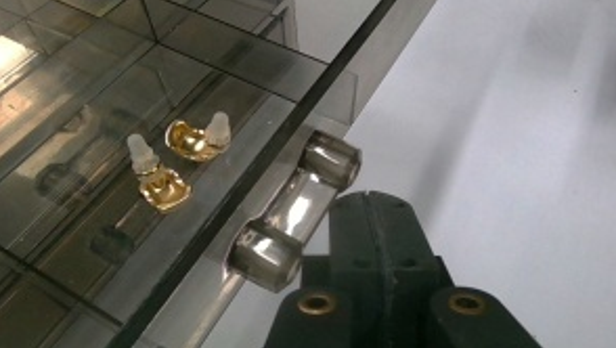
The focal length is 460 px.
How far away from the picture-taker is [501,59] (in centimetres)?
23.6

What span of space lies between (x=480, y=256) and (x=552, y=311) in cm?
3.1

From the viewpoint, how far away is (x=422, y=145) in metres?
0.20

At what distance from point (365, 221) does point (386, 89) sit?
0.14 meters

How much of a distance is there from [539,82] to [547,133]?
33 mm

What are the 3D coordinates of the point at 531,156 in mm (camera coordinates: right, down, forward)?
(99, -8, 199)

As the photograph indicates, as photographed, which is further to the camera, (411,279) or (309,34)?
(309,34)

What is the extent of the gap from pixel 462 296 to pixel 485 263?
109 millimetres

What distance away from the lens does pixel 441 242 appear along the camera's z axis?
0.576 ft

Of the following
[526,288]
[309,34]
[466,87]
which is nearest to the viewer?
[526,288]

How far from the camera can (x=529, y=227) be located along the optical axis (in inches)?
7.02

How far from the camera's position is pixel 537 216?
181 mm

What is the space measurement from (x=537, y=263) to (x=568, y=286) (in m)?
0.01

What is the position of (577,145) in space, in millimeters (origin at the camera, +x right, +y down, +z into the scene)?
(122, -13, 202)

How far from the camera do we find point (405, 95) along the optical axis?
0.22 m

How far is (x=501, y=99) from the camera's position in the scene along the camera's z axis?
22.0 cm

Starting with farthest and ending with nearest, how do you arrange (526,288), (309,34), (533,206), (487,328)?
(309,34) → (533,206) → (526,288) → (487,328)

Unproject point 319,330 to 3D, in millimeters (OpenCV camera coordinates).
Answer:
(2, 22, 64)

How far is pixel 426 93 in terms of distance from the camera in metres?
0.22

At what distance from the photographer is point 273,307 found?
16.2 cm

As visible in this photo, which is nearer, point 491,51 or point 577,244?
point 577,244

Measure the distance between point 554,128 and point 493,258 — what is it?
78mm

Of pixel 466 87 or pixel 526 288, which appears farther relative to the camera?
pixel 466 87
